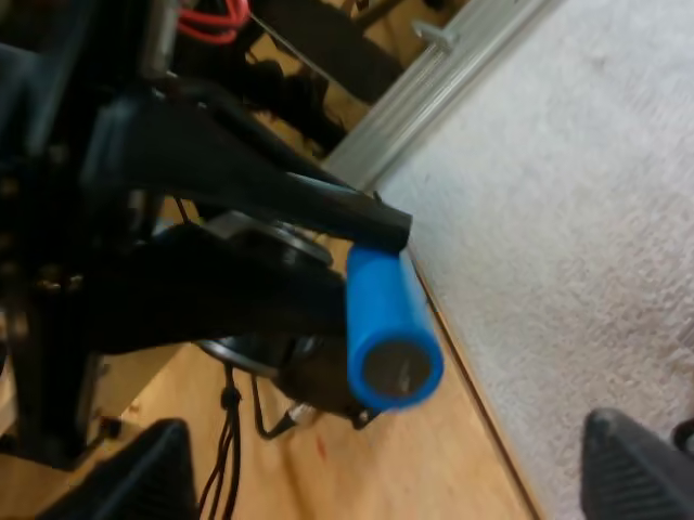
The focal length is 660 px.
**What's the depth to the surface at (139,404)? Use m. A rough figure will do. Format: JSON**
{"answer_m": 0.80}

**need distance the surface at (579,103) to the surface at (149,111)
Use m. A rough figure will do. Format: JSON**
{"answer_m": 0.39}

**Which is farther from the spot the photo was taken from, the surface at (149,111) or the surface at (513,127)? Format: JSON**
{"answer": "surface at (513,127)"}

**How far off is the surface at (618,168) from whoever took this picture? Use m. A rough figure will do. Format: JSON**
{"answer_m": 0.42}

